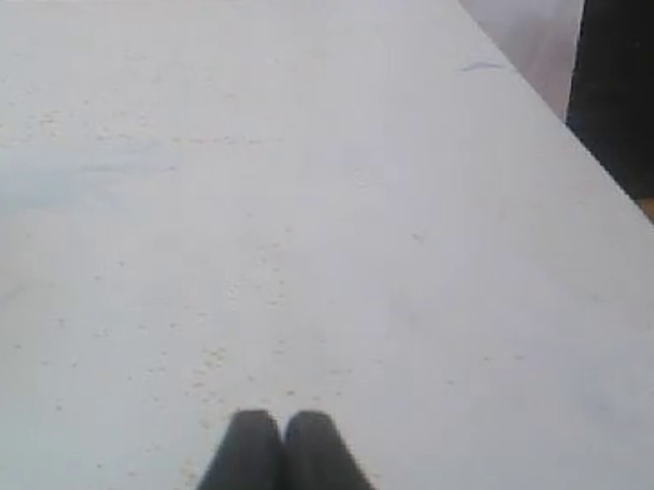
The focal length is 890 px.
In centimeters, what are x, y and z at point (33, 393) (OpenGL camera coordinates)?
(-11.4, -5.8, -33.9)

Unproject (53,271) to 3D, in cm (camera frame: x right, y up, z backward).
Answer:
(-12.6, -1.2, -40.1)

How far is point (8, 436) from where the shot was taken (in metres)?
0.320

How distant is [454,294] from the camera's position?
40.6 cm

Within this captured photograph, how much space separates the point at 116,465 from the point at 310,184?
208 mm

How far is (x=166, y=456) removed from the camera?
31.8 centimetres

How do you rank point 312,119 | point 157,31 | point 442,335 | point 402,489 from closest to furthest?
point 402,489
point 442,335
point 312,119
point 157,31

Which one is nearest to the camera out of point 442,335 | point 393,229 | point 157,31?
point 442,335

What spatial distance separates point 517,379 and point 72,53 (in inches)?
15.27

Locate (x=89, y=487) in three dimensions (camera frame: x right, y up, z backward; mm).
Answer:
(-83, -84, -305)

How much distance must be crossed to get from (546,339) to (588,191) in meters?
0.131

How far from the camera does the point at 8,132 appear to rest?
50.2 cm

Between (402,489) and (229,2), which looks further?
(229,2)

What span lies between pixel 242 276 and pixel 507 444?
14.0 cm

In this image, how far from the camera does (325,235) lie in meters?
0.438

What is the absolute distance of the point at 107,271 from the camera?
404 millimetres

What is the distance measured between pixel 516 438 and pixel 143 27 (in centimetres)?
43.2

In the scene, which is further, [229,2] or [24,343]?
[229,2]

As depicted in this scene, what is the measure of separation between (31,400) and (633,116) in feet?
6.100

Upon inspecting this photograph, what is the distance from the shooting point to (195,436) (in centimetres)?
32.7

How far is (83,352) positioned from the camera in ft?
1.176

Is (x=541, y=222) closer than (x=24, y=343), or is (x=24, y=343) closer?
(x=24, y=343)

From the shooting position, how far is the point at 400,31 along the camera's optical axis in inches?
25.92
